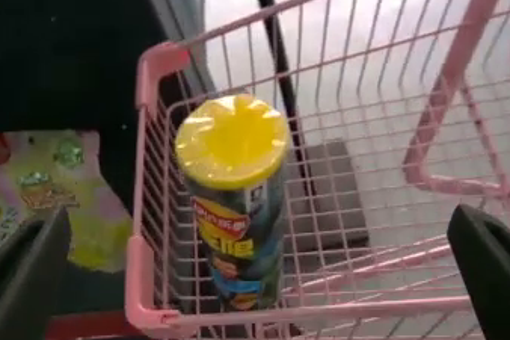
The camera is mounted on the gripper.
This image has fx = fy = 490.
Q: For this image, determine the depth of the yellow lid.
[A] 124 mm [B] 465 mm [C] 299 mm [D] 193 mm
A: [C]
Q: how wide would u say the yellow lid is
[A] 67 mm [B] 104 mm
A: [A]
